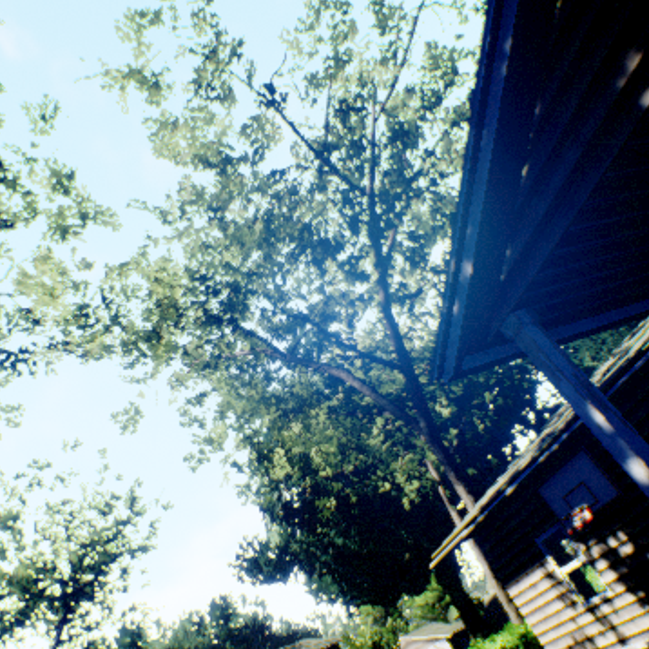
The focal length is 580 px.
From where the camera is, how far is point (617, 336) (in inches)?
2047

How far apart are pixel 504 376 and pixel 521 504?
2576cm

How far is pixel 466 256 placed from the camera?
5.11 m

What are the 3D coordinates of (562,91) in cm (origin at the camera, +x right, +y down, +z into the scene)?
(177, -173, 462)

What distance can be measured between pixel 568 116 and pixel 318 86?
58.8ft

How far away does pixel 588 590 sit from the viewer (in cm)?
1468

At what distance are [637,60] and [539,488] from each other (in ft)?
32.4

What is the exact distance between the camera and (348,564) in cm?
4535

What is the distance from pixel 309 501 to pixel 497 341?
4401 cm

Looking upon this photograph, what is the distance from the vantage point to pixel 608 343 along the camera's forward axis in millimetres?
54097

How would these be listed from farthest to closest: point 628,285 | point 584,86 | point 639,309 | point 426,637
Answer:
point 426,637 → point 639,309 → point 628,285 → point 584,86

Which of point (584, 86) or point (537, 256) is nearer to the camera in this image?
point (584, 86)

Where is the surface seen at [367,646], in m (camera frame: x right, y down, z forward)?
(1.68, 13.18, 23.09)

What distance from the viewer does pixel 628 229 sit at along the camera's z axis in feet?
17.5

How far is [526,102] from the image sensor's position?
478 cm

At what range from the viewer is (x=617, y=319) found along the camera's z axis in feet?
21.9

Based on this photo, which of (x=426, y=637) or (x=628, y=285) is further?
(x=426, y=637)

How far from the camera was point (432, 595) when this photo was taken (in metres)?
66.0

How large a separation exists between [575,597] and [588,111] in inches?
447

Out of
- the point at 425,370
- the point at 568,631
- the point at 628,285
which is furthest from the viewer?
the point at 425,370

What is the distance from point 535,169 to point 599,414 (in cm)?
208

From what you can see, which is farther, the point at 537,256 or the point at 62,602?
the point at 62,602

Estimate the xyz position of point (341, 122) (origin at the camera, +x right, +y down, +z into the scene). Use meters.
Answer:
(0.48, -6.53, 19.47)
